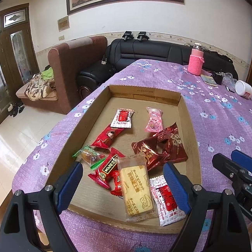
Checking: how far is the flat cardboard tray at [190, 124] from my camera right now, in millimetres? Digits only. 213
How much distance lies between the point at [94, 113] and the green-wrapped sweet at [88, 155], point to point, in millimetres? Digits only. 114
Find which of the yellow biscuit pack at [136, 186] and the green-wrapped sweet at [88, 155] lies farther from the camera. green-wrapped sweet
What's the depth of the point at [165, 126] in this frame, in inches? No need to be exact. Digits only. 10
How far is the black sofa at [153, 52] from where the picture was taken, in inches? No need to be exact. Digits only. 51
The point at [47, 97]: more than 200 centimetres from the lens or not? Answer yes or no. no
